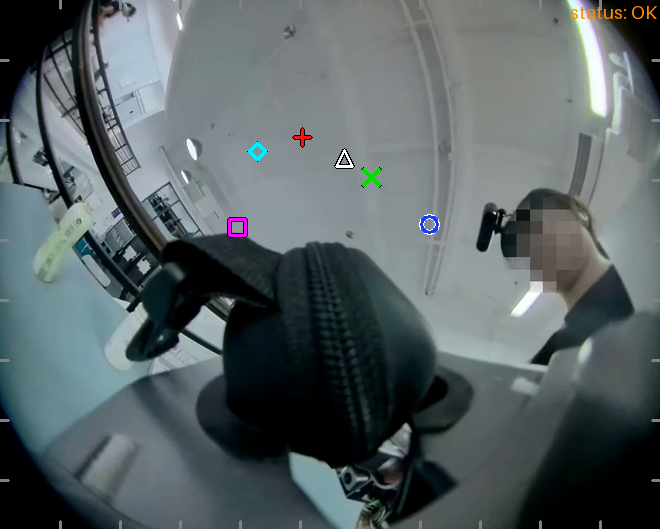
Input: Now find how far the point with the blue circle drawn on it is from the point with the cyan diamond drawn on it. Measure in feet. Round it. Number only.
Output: 14
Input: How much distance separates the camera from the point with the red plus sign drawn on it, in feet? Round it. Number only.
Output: 8
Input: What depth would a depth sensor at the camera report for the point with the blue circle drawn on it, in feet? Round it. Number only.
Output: 8
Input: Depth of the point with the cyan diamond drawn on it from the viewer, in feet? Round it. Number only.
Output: 11
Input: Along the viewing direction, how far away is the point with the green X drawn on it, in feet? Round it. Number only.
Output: 8
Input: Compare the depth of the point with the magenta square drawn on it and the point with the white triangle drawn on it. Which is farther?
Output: point with the magenta square drawn on it
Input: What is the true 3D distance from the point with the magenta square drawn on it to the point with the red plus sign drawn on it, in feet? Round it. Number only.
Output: 18
